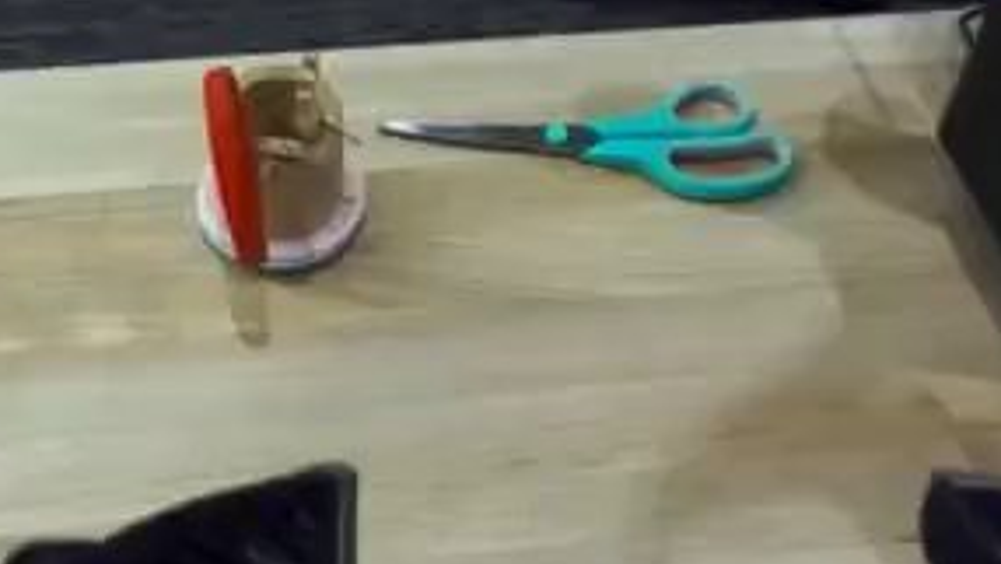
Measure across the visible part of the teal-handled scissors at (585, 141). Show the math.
Actual span ≈ 18.3 cm
Edge pixels: (428, 141), (789, 141)
Span in the image = 789 - 428 = 361 px
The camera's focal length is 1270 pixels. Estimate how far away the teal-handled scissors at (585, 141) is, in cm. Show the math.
Depth = focal length * actual span / span in the image = 1270 * 18.3 / 361 = 64.4 cm
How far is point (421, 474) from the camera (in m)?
0.55
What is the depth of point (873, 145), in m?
0.66
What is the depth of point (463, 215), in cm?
62.8
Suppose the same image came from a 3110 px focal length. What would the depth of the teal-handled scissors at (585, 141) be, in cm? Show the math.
Depth = focal length * actual span / span in the image = 3110 * 18.3 / 361 = 157.7 cm
